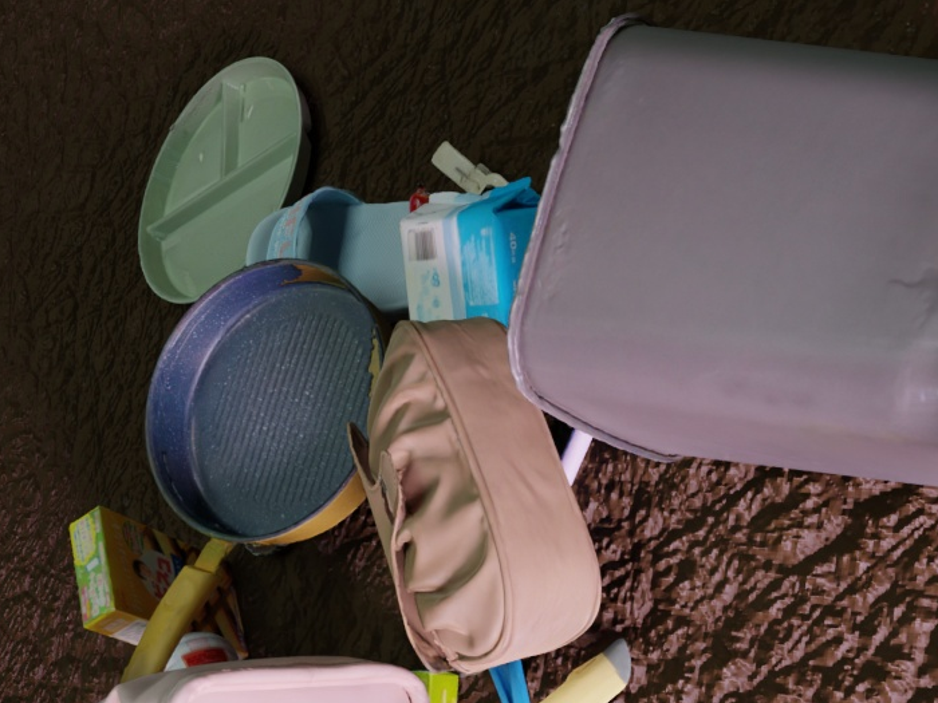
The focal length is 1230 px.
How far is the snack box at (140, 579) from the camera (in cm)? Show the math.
Edges: (75, 582), (231, 583)
True span ≈ 11.3 cm
Span in pixels = √((231 - 75)² + (583 - 582)²) = 156 px
Depth = focal length × true span / span in pixels = 1230 × 11.3 / 156 = 89.1 cm
